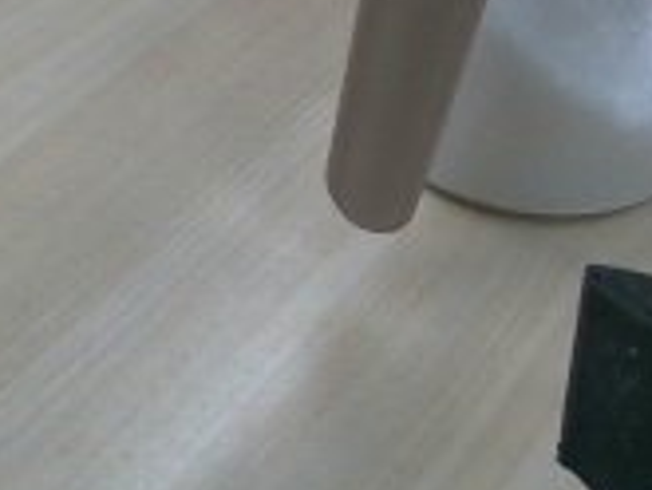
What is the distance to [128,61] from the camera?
21.2 cm

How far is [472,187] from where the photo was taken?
19.0cm

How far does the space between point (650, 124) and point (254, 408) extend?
0.097m

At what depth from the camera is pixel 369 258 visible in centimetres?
18.2

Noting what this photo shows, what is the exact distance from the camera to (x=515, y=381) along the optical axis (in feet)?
0.553

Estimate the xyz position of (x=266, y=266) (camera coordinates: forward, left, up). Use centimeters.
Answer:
(17.8, 1.3, -0.5)

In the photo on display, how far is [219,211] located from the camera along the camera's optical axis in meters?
0.186

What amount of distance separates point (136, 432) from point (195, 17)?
0.390 ft

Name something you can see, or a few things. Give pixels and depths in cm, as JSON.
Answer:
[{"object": "jar", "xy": [586, 77], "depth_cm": 17.1}]

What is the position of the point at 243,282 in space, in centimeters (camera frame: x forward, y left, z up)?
(17.5, 1.8, -0.8)

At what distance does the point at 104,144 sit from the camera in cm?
19.4

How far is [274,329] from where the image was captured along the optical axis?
16.9 centimetres

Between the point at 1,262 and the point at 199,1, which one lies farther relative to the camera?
the point at 199,1

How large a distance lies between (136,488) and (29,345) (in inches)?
1.43

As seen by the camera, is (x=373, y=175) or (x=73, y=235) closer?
(x=373, y=175)

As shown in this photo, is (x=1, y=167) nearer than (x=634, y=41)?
No

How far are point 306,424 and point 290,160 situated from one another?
0.066m

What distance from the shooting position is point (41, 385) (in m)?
0.156
